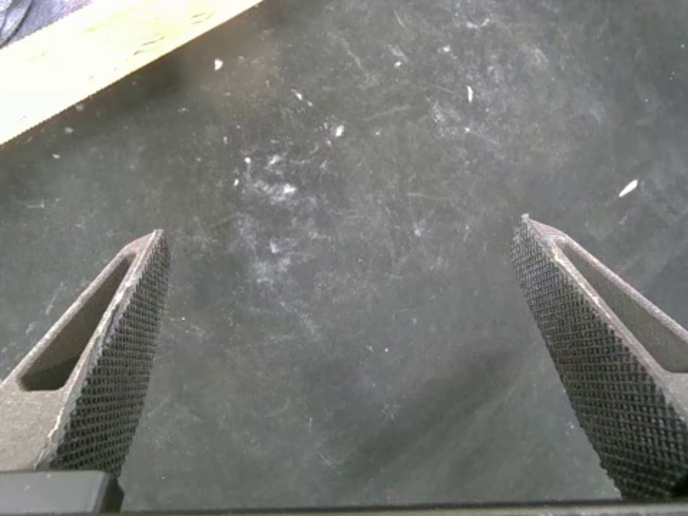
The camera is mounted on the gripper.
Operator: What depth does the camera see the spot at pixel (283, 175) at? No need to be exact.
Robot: 294 mm.
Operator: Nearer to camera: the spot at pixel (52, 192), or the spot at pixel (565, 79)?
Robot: The spot at pixel (52, 192).
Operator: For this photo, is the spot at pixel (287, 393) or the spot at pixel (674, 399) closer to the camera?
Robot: The spot at pixel (674, 399).
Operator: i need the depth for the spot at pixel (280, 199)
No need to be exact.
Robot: 292 mm.
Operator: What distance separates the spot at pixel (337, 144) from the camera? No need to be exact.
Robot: 307 mm.
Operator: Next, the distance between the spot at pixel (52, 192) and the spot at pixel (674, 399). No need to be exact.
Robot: 292 mm.
